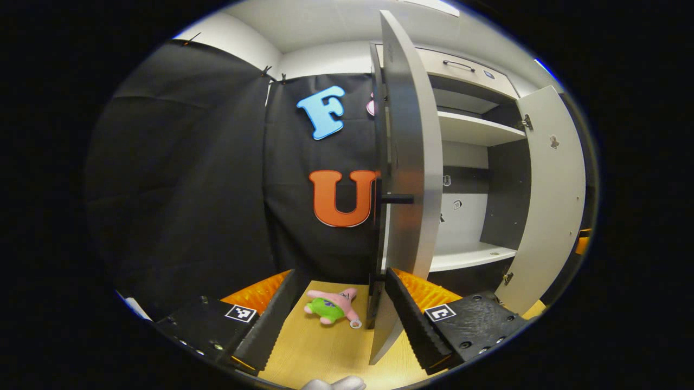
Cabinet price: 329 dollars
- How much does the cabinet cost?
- The cabinet costs 329 dollars.
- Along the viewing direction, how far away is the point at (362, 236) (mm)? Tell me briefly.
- Around 762 mm.
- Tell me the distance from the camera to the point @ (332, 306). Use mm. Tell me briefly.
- Approximately 451 mm.
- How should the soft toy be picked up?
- Grip it gently around its body and lift it clear of the open door.
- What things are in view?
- Cabinet, plush toy, letters, black curtain, gripper
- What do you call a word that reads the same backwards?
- A palindrome
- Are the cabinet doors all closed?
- No, the cabinet has doors standing open.
